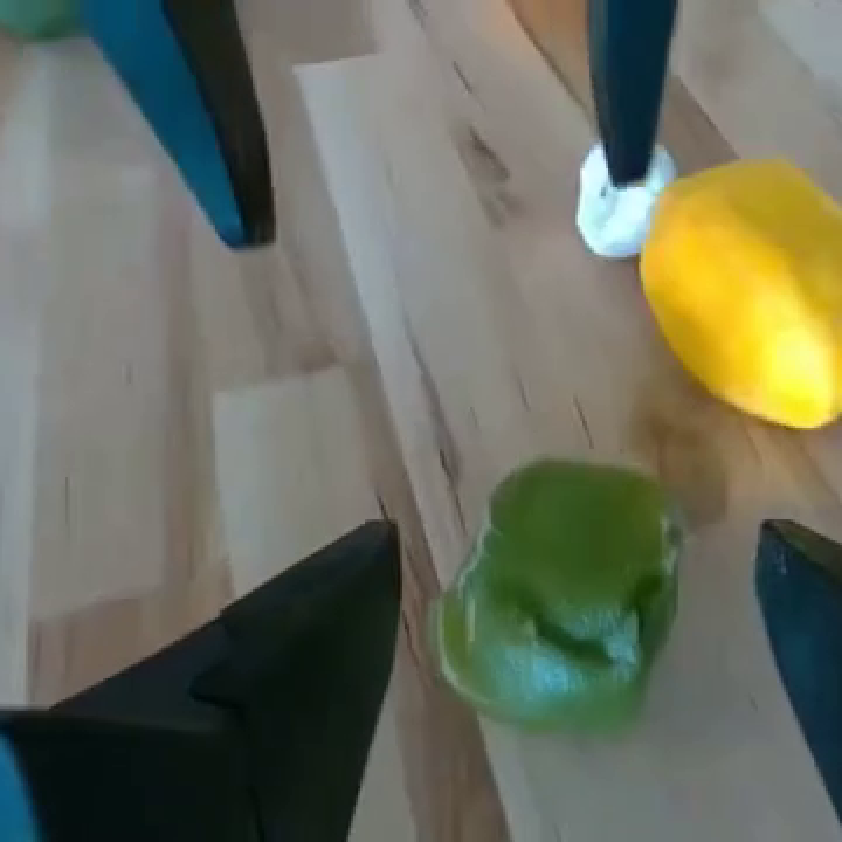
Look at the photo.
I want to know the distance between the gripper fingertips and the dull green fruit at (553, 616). 2 centimetres
